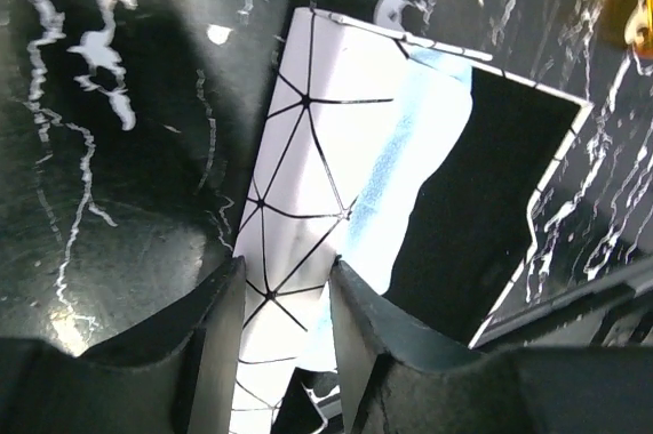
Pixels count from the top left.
How far must you still advance to be level with the light blue cloth at [436, 94]? A rough figure will do.
Answer:
0.04 m
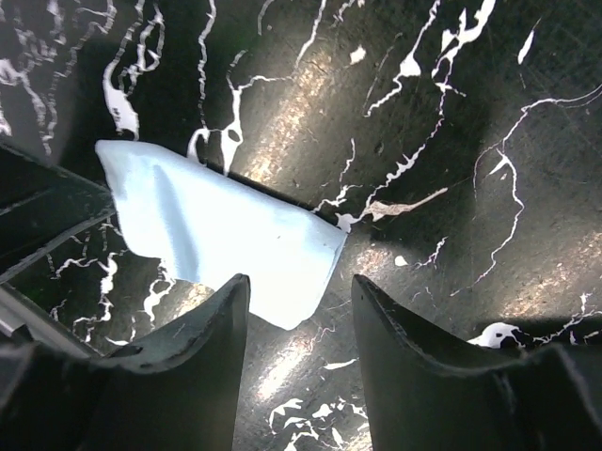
How far must you still advance to be level with the pale blue cloth at [213, 229]? A rough figure will do.
Answer:
0.04 m
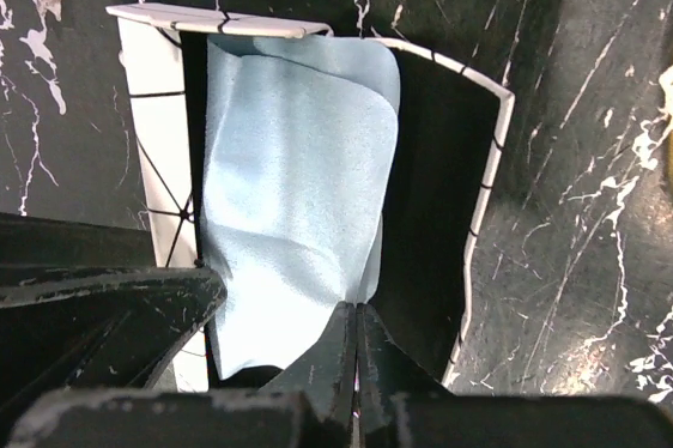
How far must you still advance to be level with the light blue cloth at [302, 122]? A rough figure will do.
Answer:
0.03 m
